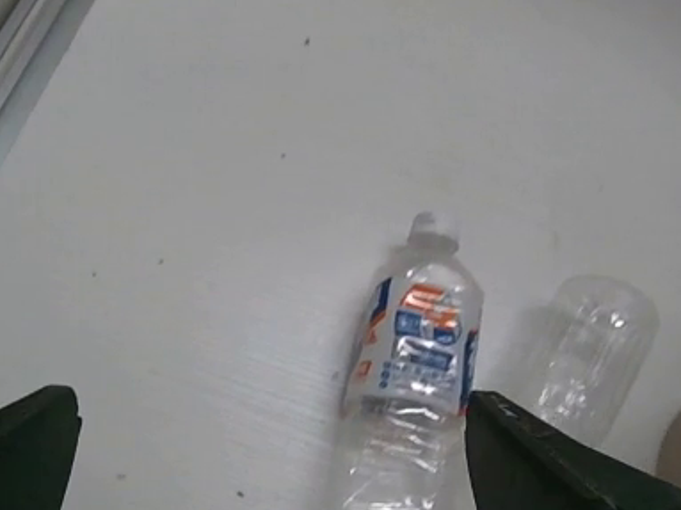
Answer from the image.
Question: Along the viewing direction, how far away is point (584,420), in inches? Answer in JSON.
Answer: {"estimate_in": 15.6}

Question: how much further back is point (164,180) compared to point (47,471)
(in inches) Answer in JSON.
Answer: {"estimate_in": 13.5}

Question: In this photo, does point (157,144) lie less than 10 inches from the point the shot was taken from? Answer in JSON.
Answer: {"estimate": false}

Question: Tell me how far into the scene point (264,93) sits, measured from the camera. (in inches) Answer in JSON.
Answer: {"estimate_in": 20.1}

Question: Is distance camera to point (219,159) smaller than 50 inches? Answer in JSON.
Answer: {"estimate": true}

